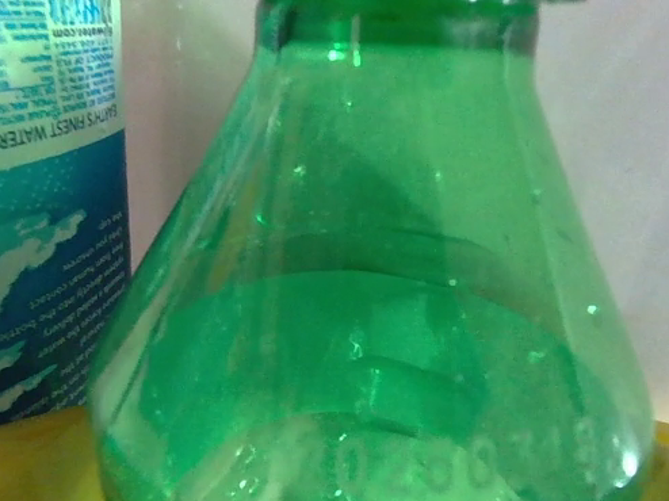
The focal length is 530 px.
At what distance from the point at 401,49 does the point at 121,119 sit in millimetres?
50

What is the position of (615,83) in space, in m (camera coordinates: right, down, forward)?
(0.039, -0.023, 0.073)

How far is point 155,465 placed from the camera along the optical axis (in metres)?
0.066

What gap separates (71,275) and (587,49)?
8.6 cm

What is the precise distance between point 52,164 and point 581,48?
3.05 inches

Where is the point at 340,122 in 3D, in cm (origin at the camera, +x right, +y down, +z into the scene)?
(0.1, -2.0, 8.4)

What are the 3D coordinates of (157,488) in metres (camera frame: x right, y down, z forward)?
(-0.021, 0.029, 0.065)

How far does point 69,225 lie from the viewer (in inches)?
3.33

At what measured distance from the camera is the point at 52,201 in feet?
0.260

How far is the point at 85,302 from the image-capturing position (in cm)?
9.3

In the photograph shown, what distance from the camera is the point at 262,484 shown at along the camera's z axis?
0.199ft

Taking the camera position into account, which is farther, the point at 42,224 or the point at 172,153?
the point at 172,153

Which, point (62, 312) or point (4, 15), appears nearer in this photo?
point (4, 15)

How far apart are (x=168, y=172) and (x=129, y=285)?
0.024m

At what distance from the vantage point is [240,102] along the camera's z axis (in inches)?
3.68

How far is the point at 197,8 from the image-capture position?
90 millimetres

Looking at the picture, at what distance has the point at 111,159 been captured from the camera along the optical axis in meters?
0.092

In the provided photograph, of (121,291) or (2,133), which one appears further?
(121,291)

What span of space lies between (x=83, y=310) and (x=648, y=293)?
0.094m

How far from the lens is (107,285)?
0.325 ft
